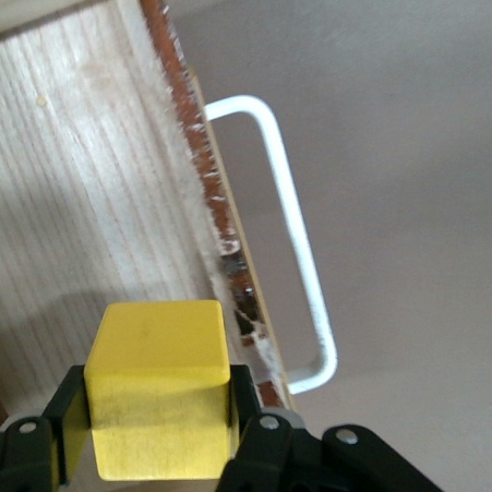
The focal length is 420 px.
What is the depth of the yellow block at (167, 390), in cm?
13.5
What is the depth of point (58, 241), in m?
0.245
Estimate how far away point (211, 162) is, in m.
0.165
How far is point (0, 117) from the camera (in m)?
0.227
